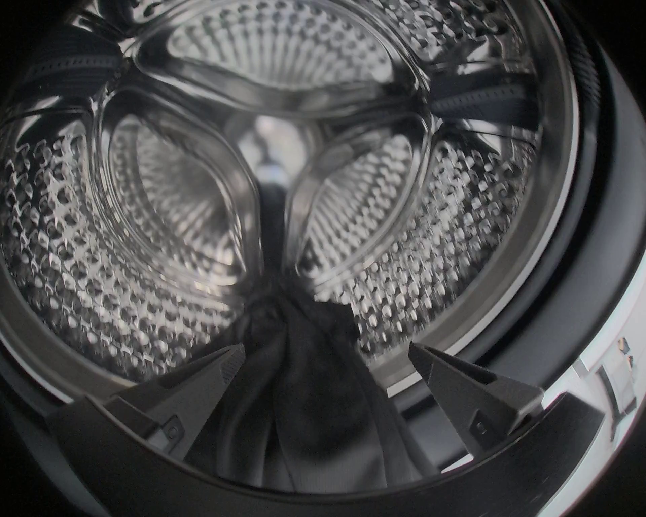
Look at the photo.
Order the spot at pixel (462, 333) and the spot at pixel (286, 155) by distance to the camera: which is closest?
The spot at pixel (462, 333), by the look of it.
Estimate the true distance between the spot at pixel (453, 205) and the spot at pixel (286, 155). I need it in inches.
Estimated: 8.5 in.
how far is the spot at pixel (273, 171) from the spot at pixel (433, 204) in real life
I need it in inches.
I'd say 8.5 in.
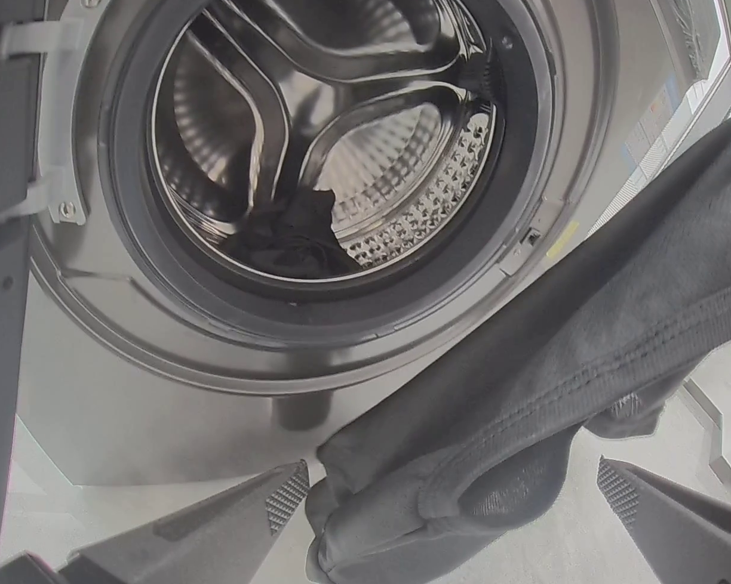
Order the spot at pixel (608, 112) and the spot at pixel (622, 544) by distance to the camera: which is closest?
The spot at pixel (608, 112), by the look of it.
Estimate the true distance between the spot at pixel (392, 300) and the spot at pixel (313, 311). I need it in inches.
Estimated: 3.2 in.
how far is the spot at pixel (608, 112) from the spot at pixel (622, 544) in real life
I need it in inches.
I'd say 37.0 in.
